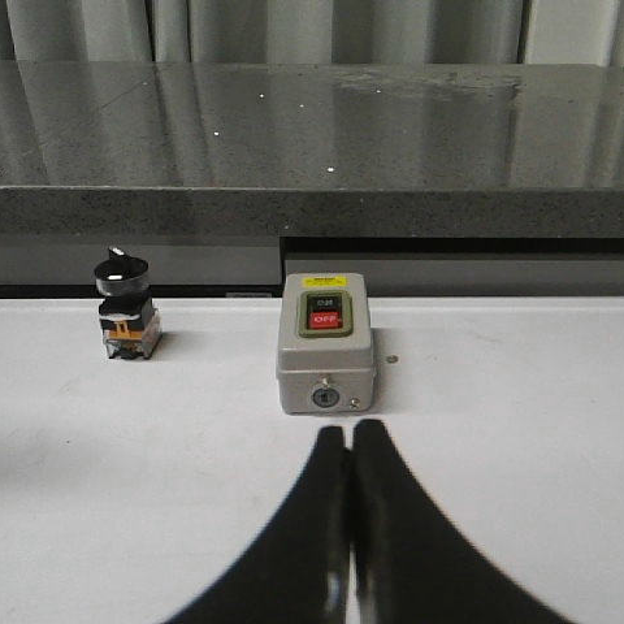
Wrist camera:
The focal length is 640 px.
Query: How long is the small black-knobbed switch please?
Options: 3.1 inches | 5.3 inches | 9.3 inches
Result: 3.1 inches
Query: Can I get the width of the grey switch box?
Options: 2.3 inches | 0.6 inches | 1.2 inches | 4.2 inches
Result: 2.3 inches
